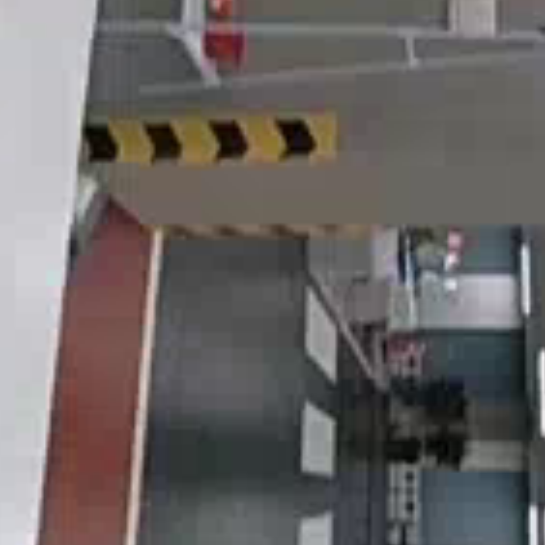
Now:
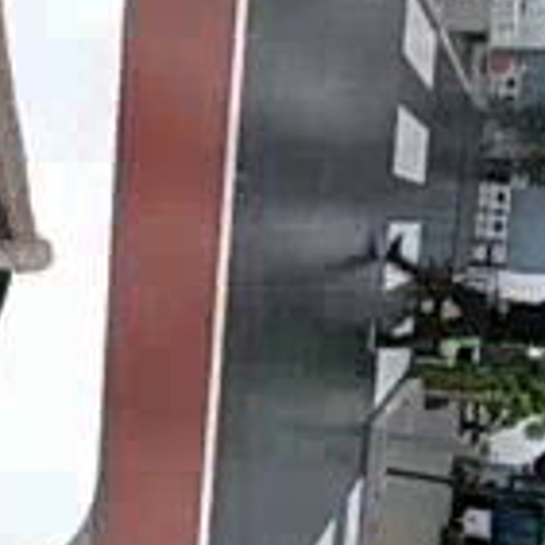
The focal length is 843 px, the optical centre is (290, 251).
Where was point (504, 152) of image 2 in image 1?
[410, 433]
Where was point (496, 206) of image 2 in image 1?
[406, 486]
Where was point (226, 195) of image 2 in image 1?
[129, 524]
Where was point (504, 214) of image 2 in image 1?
[415, 494]
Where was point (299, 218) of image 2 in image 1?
[207, 525]
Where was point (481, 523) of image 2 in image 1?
out of view
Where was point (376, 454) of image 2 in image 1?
out of view
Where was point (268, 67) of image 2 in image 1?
[174, 387]
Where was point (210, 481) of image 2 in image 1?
out of view
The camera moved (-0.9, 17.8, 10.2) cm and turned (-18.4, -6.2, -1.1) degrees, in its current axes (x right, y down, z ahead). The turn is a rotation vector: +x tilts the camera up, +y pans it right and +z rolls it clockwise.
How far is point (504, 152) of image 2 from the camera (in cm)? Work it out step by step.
Match in image 1: (410, 433)
Lens distortion: small
Corrected for the turn = (410, 433) rotated by (18.4, 6.2, 1.1) degrees = (502, 163)
Disparity in y = 163 - 152 = 11 px
Pixels from centre = 163 - 251 = -88 px
Depth = (focal length · move down - pixels from centre · move ahead) / disparity = (843 · 17.8 - (-88) · 10.2) / 11 = (15005.4 - (-897.6)) / 11 = 15903 / 11 = 1445.7 cm
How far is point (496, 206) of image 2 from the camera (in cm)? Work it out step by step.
Match in image 1: (406, 486)
Lens distortion: small
Corrected for the turn = (406, 486) rotated by (18.4, 6.2, 1.1) degrees = (494, 214)
Disparity in y = 214 - 206 = 8 px, too small to triangulate
Depth ≈ 1472.1 cm
